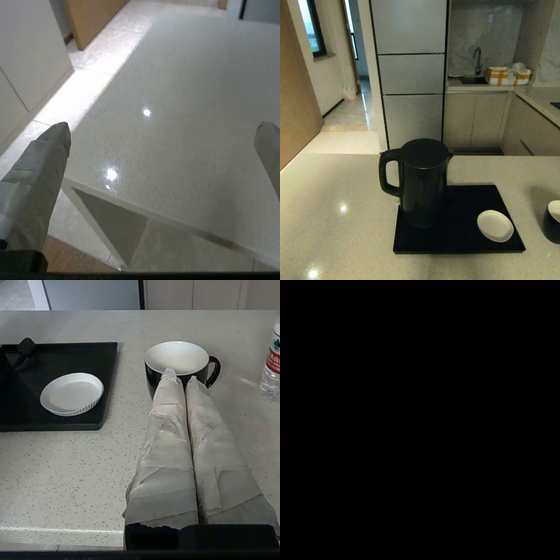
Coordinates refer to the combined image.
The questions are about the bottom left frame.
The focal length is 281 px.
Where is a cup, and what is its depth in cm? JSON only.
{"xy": [181, 361], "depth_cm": 45.3}
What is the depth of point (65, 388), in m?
0.484
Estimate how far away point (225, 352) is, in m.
0.563
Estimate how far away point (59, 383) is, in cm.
48.8
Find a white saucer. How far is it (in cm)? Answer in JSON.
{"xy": [71, 394], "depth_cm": 47.4}
